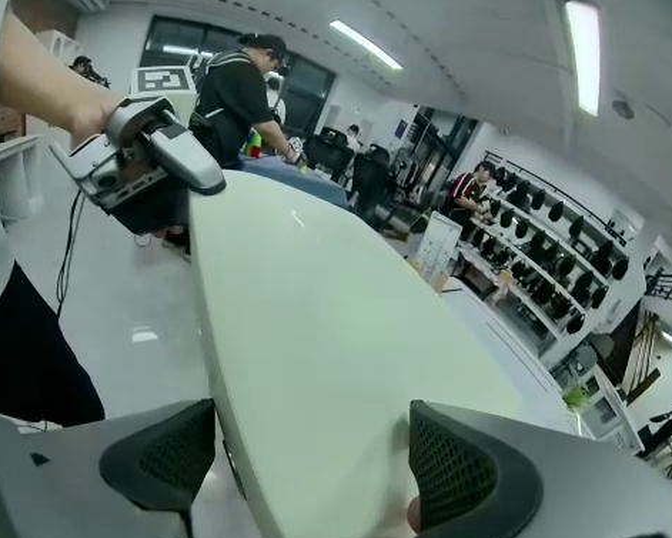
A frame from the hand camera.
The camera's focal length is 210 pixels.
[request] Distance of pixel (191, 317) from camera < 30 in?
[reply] Nope
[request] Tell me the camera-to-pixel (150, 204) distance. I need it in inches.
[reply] 6.2 in
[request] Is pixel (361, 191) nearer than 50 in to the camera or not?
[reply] Nope
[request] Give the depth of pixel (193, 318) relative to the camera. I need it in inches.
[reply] 40.8 in
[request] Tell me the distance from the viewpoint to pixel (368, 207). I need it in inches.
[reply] 87.1 in
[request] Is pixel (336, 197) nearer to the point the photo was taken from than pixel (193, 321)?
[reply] Nope
